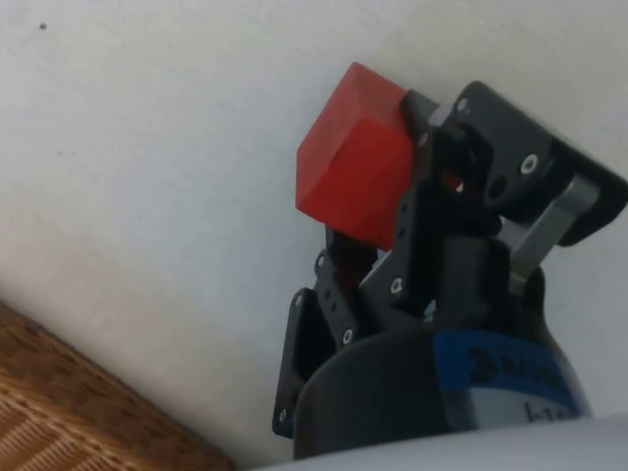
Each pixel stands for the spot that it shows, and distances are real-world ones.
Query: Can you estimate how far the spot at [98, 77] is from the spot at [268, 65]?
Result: 8.1cm
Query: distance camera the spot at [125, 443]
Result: 34.2cm
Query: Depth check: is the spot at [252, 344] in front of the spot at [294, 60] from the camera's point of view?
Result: No
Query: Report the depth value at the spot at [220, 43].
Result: 27.7cm
